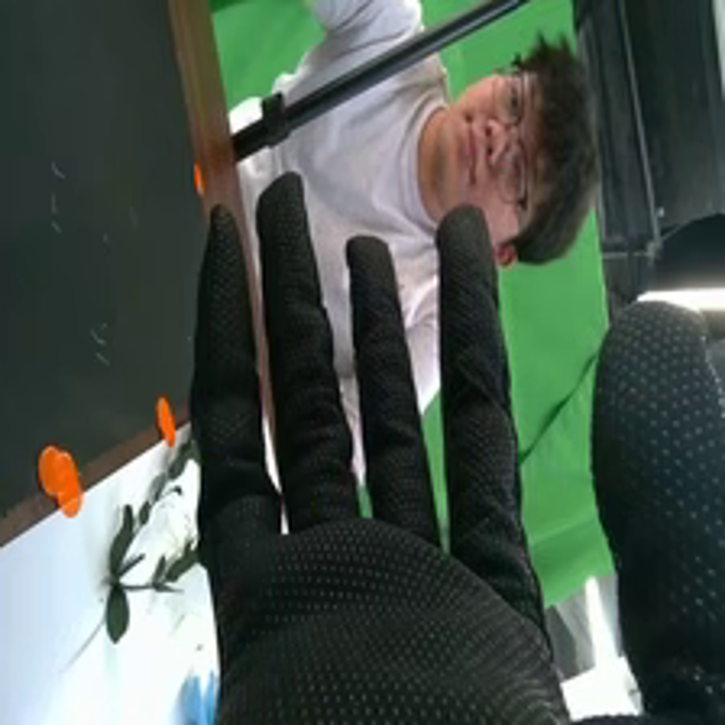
**Tell me the distance between the camera and the dark leafy sprig at (121, 571). Give it in m. Return JSON.**
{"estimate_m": 0.197}

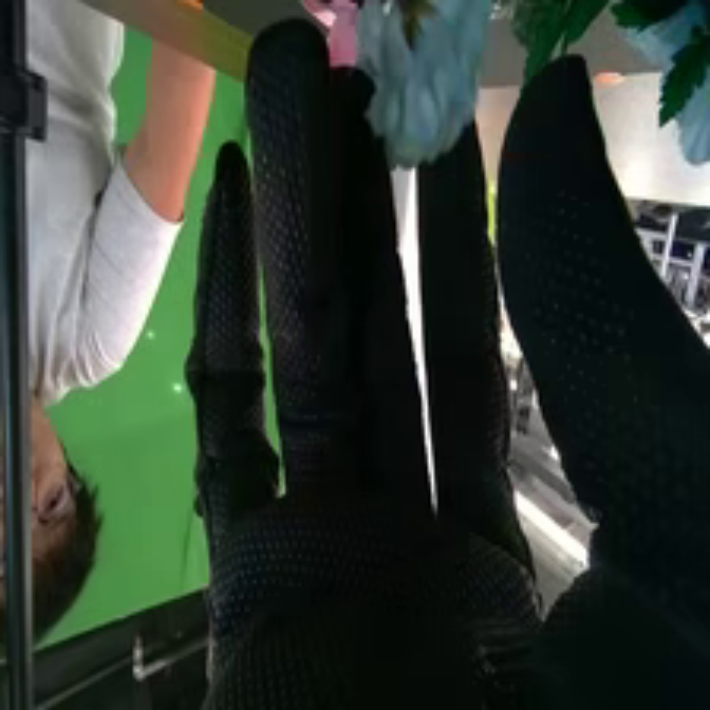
**Tell me the distance between the camera and point (172, 419). Give it in m. Return JSON.**
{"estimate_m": 1.189}

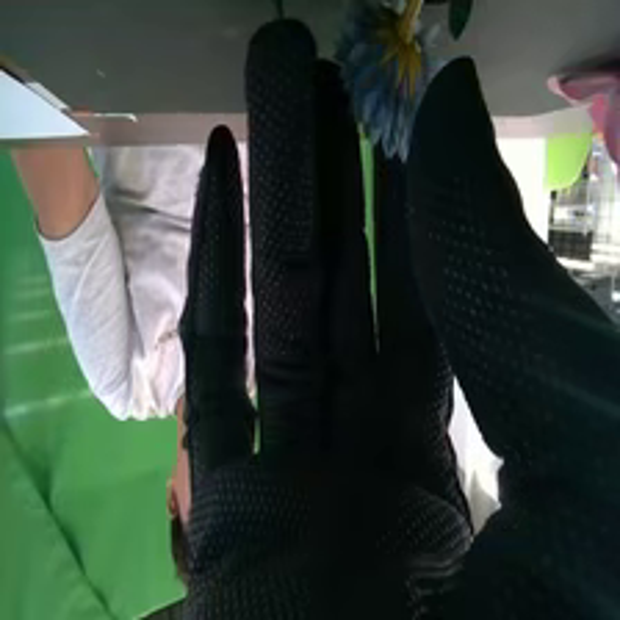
**Tell me the distance between the camera and point (233, 56). Give it in m. Return JSON.**
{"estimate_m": 0.146}

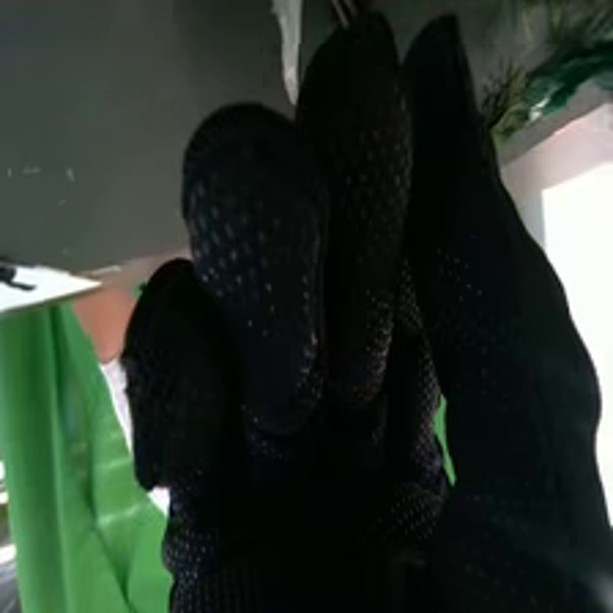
**Tell me the distance between the camera and point (110, 179). Give it in m. Return JSON.**
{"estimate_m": 0.154}

